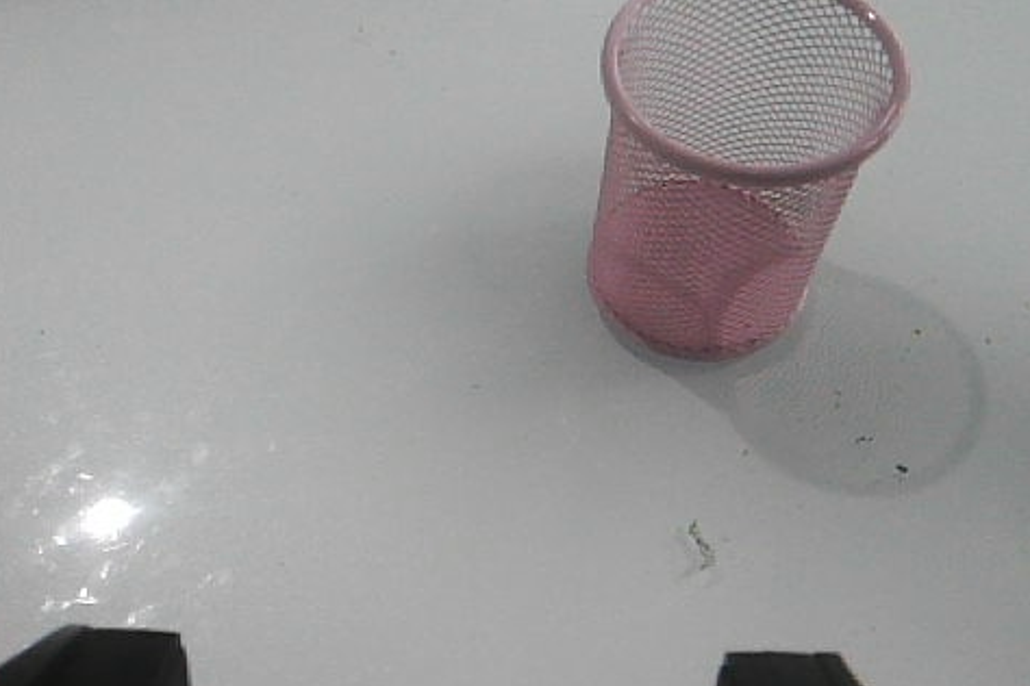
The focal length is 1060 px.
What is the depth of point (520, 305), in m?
0.398
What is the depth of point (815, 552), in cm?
34.9
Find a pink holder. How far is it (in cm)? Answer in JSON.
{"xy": [750, 105], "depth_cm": 36.0}
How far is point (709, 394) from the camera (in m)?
0.378
